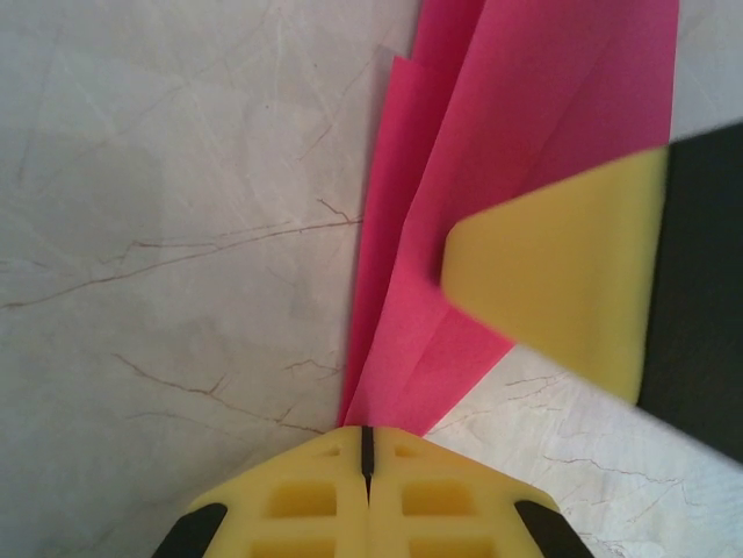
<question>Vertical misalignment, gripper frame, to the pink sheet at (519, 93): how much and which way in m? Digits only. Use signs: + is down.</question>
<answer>-0.065</answer>
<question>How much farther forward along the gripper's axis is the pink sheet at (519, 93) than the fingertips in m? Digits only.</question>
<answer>0.044</answer>
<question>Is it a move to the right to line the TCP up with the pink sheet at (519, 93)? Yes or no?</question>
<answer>yes</answer>
